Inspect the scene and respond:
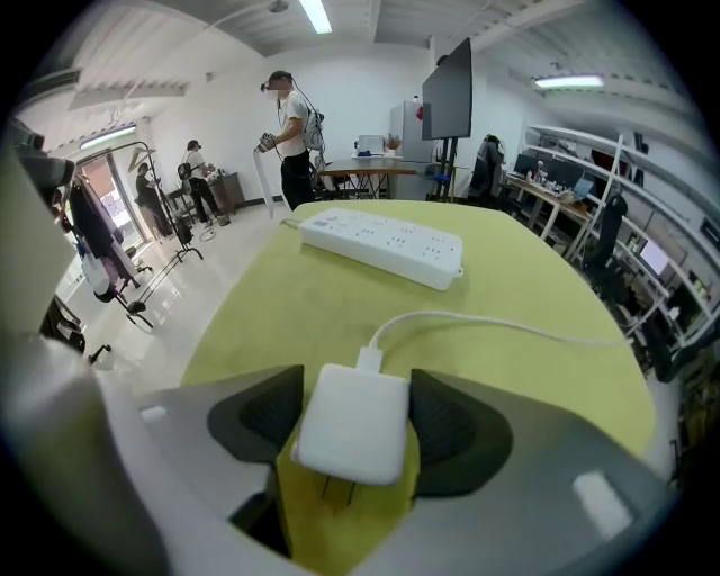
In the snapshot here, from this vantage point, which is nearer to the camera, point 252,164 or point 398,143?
point 398,143

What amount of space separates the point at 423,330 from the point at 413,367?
36mm

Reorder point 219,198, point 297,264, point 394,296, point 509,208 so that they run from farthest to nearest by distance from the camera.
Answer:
point 219,198, point 509,208, point 297,264, point 394,296

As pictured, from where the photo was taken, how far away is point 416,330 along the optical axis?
0.142 m

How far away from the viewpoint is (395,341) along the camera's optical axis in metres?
0.136

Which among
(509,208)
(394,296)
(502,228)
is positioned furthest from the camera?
(509,208)

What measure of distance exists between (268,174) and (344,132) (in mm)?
1561

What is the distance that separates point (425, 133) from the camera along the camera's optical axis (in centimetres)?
143.4

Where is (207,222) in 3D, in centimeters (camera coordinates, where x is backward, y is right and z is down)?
(-239.2, -278.7, -117.6)

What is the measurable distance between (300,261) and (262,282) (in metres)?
0.056

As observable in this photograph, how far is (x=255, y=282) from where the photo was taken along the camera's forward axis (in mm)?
193

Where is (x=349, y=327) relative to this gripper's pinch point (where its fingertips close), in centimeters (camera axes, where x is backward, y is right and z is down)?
(-4.0, -0.2, -1.6)

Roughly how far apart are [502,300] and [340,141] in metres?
3.137

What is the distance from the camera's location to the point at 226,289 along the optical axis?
126.3 centimetres

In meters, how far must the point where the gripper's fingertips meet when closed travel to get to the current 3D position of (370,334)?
0.040

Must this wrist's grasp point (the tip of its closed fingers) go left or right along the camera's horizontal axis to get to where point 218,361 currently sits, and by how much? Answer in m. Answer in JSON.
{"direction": "left", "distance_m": 0.121}

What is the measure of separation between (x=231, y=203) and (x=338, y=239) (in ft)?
11.874

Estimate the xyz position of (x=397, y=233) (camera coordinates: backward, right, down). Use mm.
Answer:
(-204, 48, -66)

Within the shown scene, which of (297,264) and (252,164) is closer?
(297,264)

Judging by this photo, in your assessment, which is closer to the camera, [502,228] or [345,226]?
[345,226]

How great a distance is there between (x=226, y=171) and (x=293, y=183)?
2.369 metres

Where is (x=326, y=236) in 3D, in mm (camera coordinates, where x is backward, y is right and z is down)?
(-213, -42, -64)

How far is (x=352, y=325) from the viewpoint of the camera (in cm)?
14.8

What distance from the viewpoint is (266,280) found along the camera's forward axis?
19.5 centimetres

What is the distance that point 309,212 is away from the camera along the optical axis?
0.357m

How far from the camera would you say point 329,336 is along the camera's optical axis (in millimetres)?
141
